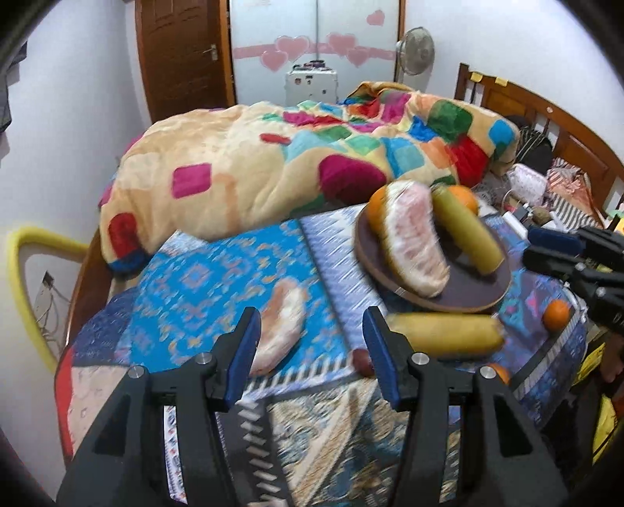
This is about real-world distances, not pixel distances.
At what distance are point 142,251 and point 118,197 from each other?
0.151m

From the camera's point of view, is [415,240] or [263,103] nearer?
[415,240]

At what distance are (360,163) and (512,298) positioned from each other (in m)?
0.365

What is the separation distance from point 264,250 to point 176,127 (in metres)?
0.547

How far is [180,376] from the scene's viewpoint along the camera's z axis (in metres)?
0.062

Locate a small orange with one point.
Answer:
(556, 314)

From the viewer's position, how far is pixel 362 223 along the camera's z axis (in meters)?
0.270

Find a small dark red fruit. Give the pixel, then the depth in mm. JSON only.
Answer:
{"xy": [363, 360], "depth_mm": 164}

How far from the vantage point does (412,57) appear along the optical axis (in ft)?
3.858

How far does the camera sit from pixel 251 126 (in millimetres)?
654

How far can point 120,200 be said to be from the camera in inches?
16.80

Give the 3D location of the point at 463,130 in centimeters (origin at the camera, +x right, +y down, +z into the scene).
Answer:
(45.6, -36.7, 55.1)

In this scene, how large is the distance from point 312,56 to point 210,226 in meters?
1.867

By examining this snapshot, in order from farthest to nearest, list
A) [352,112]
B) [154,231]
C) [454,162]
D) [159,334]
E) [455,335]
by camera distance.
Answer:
1. [352,112]
2. [454,162]
3. [154,231]
4. [159,334]
5. [455,335]

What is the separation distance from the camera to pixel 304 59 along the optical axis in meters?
1.483

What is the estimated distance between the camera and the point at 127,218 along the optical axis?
43.1 cm

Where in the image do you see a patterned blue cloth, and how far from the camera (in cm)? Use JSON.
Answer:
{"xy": [217, 280], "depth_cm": 23.7}

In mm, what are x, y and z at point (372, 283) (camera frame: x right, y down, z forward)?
(58, 31, 230)

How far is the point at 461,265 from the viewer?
0.233 m

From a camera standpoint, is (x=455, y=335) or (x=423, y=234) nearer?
(x=455, y=335)
